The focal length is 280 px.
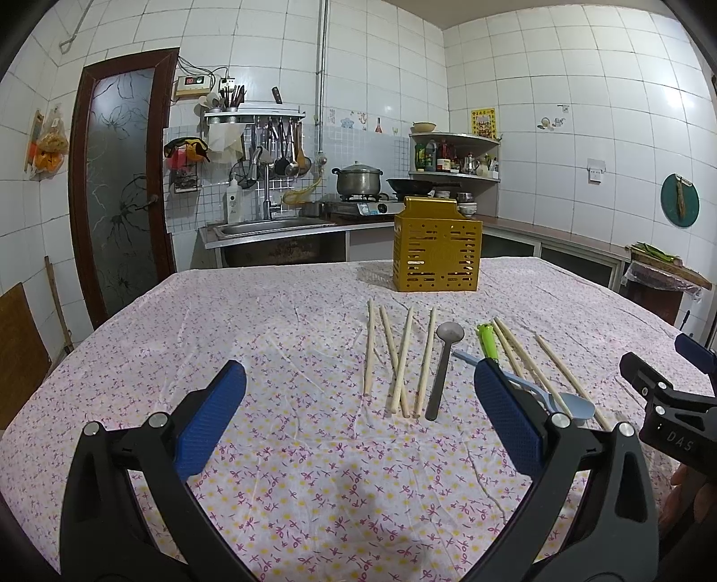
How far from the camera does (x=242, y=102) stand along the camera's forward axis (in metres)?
1.21

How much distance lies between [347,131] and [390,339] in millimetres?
1744

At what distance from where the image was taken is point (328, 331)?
1.152 feet

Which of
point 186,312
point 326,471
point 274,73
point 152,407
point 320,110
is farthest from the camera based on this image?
point 320,110

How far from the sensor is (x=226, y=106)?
1131 millimetres

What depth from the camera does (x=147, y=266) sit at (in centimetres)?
122.9

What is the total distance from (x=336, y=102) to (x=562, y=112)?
1.65 metres

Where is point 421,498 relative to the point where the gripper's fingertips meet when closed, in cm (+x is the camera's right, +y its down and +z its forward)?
(4.1, 10.0, 0.4)

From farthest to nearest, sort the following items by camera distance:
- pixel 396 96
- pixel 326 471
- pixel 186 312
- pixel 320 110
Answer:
pixel 396 96 → pixel 320 110 → pixel 186 312 → pixel 326 471

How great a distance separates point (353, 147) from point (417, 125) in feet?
2.02

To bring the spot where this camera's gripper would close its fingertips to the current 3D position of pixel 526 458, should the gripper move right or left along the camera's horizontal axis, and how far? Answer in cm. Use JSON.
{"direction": "right", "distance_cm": 4.9}

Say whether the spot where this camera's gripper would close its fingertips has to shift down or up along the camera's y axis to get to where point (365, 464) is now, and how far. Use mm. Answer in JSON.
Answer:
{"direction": "down", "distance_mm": 90}

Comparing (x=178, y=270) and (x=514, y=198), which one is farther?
(x=514, y=198)

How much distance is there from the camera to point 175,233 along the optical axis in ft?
4.17

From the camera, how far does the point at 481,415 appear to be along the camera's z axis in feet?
0.67

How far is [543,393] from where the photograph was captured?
8.19 inches

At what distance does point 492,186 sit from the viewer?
200.7 centimetres

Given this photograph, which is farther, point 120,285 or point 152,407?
point 120,285

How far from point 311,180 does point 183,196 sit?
2.560ft

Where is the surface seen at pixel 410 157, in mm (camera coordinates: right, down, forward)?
(422, -1035, 2050)

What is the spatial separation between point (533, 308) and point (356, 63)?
6.574ft

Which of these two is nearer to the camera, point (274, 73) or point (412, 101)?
point (274, 73)

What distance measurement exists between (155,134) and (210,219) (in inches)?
24.30

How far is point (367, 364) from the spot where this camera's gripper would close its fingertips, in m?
0.16

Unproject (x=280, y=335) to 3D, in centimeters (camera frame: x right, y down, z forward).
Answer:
(-9.6, 6.2, 33.2)

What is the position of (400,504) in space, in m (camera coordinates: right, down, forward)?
(0.027, 0.136, 0.131)

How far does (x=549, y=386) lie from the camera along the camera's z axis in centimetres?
21.3
